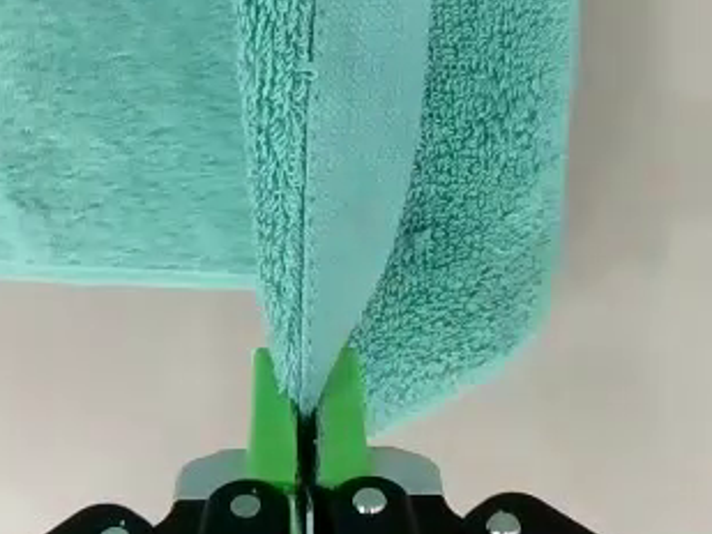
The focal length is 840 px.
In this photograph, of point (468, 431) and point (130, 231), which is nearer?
point (130, 231)

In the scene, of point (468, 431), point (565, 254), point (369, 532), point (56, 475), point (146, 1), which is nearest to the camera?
point (369, 532)

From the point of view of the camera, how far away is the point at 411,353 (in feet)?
0.65

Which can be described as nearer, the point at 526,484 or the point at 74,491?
the point at 526,484

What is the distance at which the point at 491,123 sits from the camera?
0.19 m

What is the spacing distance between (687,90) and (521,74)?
0.172ft

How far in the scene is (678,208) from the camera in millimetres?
219

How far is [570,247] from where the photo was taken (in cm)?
23.0

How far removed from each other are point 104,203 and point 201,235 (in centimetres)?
3.1

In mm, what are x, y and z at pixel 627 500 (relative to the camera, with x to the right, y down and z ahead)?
(94, 82, 272)

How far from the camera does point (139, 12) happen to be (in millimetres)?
212

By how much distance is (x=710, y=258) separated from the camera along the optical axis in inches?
8.87

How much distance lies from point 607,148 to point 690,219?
33 millimetres

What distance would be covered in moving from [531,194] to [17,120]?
14.9cm

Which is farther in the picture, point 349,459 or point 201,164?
point 201,164

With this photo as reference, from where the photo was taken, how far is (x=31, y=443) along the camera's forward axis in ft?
0.98

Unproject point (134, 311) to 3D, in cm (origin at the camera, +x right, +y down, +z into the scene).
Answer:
(-7.1, 1.5, 26.2)

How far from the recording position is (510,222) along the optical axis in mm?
197

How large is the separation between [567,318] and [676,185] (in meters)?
0.05

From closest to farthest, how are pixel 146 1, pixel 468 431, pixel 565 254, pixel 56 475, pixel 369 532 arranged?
pixel 369 532 → pixel 146 1 → pixel 565 254 → pixel 468 431 → pixel 56 475

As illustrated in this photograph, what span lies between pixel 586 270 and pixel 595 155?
0.04 metres

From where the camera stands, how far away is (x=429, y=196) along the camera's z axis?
0.613ft

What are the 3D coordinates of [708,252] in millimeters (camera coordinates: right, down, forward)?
(100, -3, 225)
